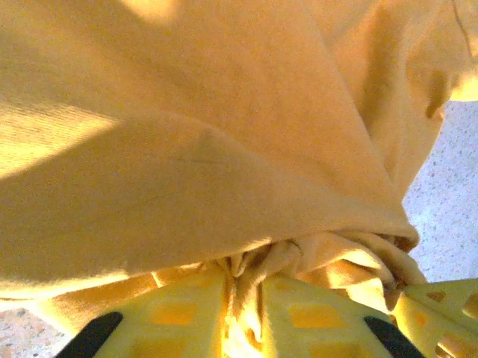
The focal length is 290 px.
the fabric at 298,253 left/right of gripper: right
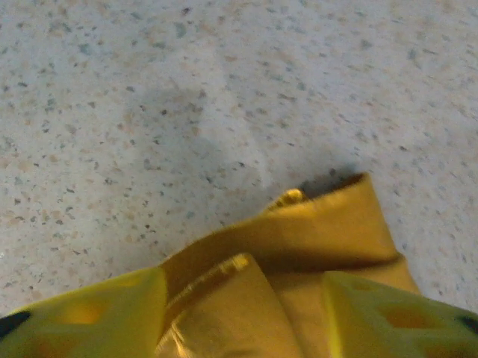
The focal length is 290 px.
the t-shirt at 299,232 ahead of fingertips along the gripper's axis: 0.033 metres
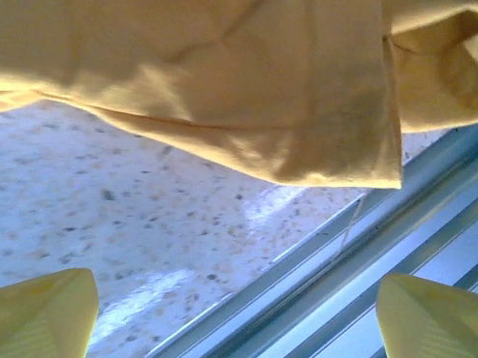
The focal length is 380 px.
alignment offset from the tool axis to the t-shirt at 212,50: left 0.009 metres, up 0.044 metres
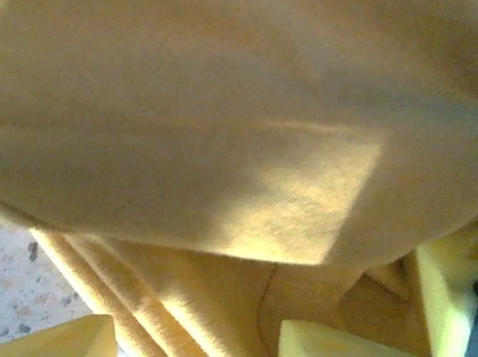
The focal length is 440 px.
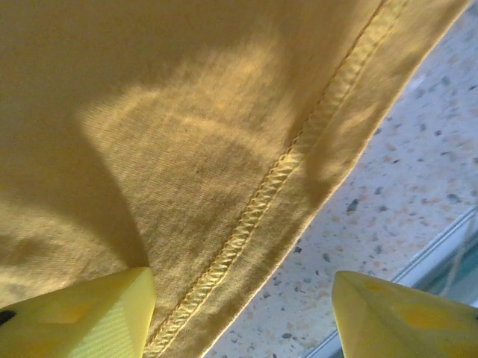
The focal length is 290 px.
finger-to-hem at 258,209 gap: 0.025 metres
